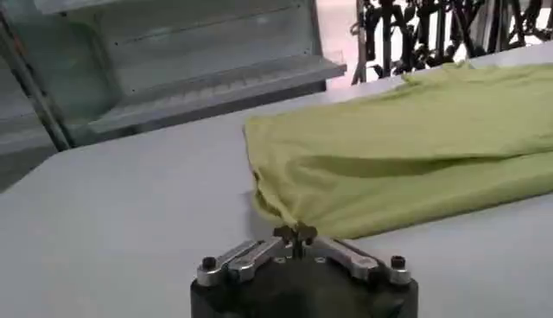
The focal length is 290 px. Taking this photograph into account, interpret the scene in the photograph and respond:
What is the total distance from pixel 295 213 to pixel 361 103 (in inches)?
11.02

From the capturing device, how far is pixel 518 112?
0.340 metres

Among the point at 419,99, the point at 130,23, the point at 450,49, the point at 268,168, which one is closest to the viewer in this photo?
the point at 268,168

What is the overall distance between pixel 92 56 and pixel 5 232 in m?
1.031

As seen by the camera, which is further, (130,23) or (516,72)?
(130,23)

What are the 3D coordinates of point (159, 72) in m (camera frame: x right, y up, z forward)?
(-0.514, 0.393, 1.236)

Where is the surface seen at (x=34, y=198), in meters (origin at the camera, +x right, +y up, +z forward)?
(-0.315, -0.046, 0.366)

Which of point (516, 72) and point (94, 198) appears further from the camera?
point (516, 72)

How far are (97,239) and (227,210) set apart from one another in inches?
4.91

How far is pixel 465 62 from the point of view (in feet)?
1.823

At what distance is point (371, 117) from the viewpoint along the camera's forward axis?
0.400 metres

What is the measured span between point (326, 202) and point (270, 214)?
0.051 metres

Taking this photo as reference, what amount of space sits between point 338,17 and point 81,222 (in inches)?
51.90

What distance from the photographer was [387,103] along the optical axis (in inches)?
17.32

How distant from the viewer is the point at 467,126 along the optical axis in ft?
1.090

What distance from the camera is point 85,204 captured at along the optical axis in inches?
12.93

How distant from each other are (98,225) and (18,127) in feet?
3.681

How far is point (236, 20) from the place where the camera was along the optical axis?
1.207 metres

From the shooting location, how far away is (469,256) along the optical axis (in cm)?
18.1

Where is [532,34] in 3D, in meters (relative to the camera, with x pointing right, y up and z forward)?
(1.076, 0.541, 1.198)

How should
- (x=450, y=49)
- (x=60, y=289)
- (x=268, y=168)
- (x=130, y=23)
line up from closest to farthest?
(x=60, y=289) < (x=268, y=168) < (x=130, y=23) < (x=450, y=49)

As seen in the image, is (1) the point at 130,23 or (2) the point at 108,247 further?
(1) the point at 130,23

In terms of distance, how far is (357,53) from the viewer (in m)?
1.355
